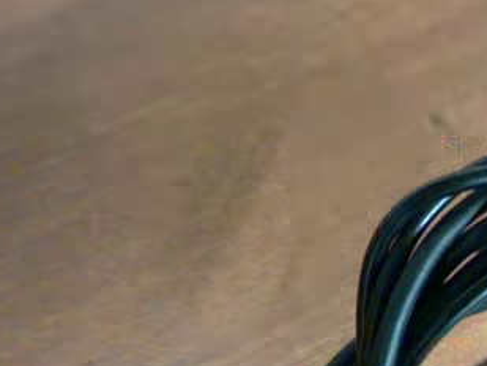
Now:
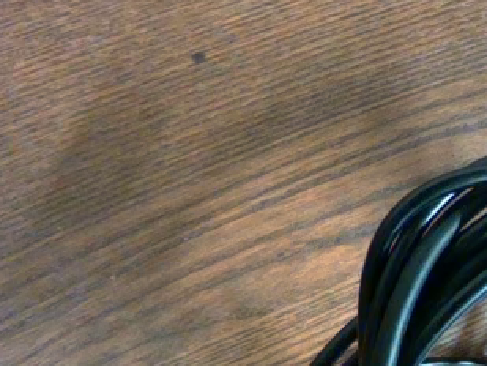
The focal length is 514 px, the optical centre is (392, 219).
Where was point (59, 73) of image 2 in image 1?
[340, 221]
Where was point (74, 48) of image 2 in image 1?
[346, 209]
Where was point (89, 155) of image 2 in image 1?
[353, 257]
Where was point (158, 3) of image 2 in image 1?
[380, 186]
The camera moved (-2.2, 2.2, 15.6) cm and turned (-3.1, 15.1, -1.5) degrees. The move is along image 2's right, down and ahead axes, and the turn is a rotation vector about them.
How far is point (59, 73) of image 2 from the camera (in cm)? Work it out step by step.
In image 1: (340, 221)
Lens distortion: too large to triangulate
Depth by eye ≈ 13.6 cm
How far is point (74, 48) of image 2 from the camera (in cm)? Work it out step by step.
In image 1: (346, 209)
Lens distortion: small
Without the rotation = (346, 209) rotated by (3.1, -15.1, 1.5) degrees = (203, 176)
Shift in x = 203 - 74 = 129 px
Pixels from centre = 203 - 392 = -189 px
Depth = (focal length × move right - pixels from centre × move ahead) / shift = (514 × (-2.2) - (-189) × 15.6) / 129 = (-1130.8 - (-2948.4)) / 129 = 1817.6 / 129 = 14.1 cm
